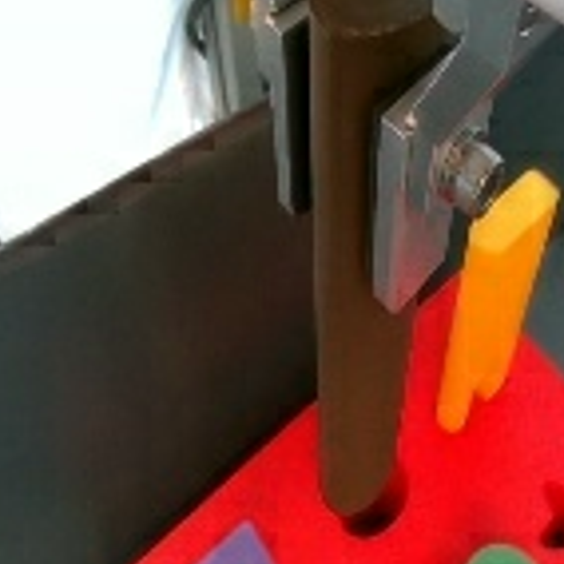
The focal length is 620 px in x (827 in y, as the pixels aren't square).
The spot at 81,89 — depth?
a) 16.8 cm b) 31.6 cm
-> b
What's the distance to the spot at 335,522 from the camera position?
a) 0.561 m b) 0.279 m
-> b
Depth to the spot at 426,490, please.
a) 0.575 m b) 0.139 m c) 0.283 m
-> c
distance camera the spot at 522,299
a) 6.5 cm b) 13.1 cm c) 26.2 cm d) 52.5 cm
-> c
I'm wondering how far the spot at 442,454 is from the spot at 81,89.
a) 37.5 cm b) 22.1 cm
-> b
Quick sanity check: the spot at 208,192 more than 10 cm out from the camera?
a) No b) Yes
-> b
